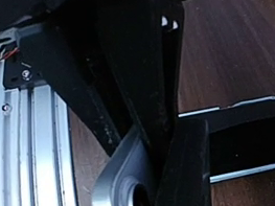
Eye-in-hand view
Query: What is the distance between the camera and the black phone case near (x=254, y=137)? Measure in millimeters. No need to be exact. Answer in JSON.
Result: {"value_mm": 336}
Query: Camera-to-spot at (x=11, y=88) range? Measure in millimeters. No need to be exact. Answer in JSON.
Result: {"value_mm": 415}
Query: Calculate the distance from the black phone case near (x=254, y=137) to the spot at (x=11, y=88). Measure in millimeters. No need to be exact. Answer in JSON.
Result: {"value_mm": 283}
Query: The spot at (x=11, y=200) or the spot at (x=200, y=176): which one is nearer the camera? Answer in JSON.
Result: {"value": "spot at (x=200, y=176)"}
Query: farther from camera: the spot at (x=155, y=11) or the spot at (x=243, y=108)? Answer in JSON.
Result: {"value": "spot at (x=243, y=108)"}
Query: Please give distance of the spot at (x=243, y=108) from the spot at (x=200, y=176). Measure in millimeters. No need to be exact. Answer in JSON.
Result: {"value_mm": 271}
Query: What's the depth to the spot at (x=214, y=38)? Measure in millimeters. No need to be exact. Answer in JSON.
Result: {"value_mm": 421}
